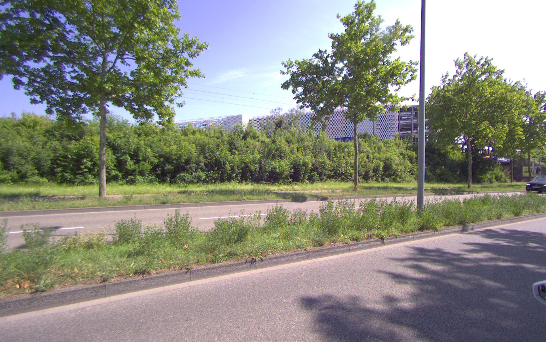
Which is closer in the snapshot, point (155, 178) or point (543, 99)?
point (155, 178)

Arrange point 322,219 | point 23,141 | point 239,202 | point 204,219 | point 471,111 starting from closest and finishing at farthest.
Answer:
point 322,219
point 204,219
point 239,202
point 23,141
point 471,111

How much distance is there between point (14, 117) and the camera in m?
25.1

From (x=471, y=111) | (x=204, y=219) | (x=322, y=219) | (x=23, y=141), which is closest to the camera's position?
(x=322, y=219)

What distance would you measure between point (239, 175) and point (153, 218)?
1830 cm

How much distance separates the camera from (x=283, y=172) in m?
28.2

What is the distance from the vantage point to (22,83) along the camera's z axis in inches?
484

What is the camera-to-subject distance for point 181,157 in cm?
2407

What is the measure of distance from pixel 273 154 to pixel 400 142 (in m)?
31.6

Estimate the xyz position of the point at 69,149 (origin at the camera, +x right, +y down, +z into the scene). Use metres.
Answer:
(-14.86, -1.66, 20.26)

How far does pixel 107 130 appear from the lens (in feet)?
81.0

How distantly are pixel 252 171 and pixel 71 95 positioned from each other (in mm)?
15994

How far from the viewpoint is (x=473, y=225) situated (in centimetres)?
781

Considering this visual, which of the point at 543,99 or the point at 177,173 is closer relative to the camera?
the point at 177,173

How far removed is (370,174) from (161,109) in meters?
28.2

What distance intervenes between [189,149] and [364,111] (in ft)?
53.1

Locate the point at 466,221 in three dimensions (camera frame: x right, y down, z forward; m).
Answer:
(5.31, 1.28, 7.76)

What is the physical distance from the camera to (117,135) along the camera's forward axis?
25506 mm

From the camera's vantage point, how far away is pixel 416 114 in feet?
26.6

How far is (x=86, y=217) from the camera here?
332 inches

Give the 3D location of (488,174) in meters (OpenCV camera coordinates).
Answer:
(38.51, 0.29, 50.50)

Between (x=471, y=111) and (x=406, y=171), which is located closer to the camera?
(x=471, y=111)

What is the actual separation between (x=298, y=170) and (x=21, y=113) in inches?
1016
